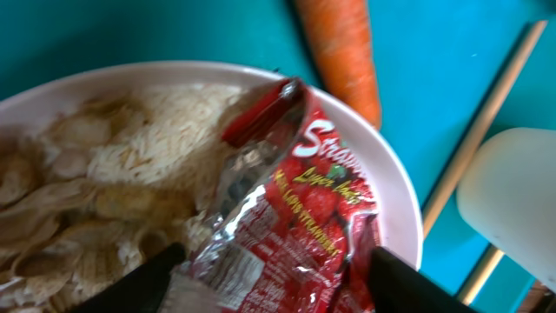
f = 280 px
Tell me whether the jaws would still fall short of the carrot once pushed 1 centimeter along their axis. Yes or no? Yes
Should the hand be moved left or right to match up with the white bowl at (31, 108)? Left
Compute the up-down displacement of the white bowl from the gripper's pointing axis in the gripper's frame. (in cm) 5.3 centimeters up
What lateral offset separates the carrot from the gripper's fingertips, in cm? 1.7 centimeters to the right
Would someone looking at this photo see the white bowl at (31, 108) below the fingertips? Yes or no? No
